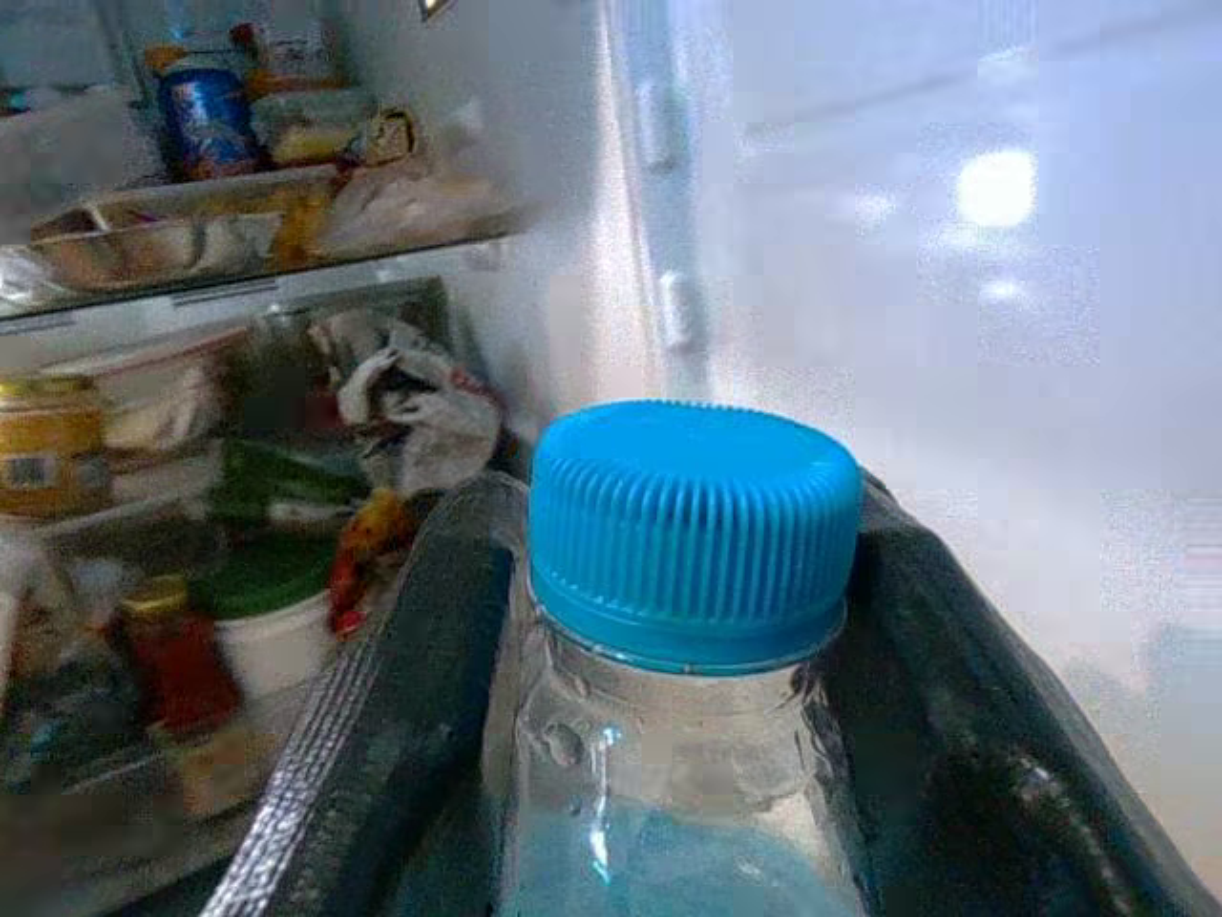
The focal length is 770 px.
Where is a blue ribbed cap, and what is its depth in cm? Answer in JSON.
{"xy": [694, 530], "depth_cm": 6.0}
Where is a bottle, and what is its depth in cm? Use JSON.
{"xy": [680, 784], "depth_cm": 7.3}
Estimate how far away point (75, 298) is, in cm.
45.7
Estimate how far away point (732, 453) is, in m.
0.068
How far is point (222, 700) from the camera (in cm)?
48.8
